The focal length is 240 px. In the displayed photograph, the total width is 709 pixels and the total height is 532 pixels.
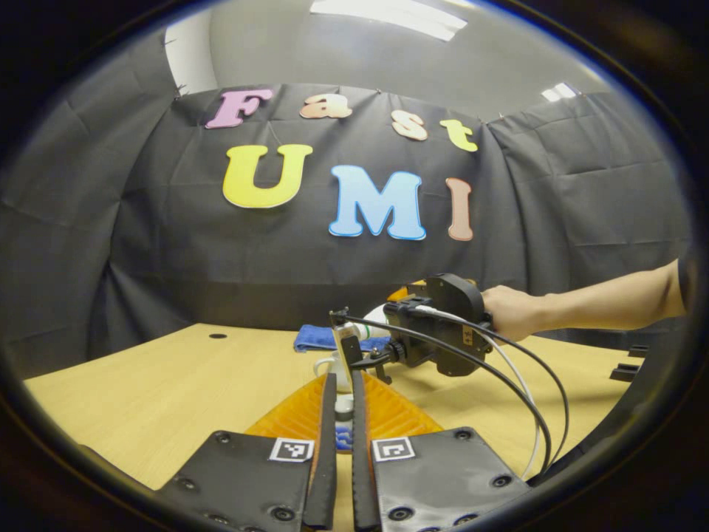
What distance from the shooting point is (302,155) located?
2.840ft

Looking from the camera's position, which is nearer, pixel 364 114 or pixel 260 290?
pixel 260 290

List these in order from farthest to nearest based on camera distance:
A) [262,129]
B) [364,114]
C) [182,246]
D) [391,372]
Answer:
1. [364,114]
2. [262,129]
3. [182,246]
4. [391,372]

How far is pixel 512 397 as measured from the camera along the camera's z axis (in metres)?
0.281

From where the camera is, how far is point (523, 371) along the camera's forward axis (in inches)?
15.05

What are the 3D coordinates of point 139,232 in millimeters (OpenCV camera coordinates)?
(-820, -157, 616)

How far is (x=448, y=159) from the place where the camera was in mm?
1025

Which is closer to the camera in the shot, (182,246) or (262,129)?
(182,246)

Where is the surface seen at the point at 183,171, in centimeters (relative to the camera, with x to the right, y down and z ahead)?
(-69.0, -44.9, 70.3)

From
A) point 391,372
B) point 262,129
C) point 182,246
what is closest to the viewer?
point 391,372

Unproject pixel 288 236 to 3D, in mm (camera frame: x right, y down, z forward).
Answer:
(-233, -122, 805)

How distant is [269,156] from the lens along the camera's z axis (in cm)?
83.4

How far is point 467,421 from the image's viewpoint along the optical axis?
0.794 feet

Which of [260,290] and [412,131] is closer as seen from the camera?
[260,290]

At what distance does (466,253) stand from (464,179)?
0.442m

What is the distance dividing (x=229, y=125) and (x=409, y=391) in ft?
4.256

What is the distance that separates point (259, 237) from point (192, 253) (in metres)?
0.264

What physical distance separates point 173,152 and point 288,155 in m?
0.543

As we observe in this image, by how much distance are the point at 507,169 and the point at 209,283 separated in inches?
61.87

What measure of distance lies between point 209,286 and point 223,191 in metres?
0.410

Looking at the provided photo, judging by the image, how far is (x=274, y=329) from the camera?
0.788 meters

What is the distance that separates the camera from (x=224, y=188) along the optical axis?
0.756m

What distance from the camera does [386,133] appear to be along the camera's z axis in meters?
0.973
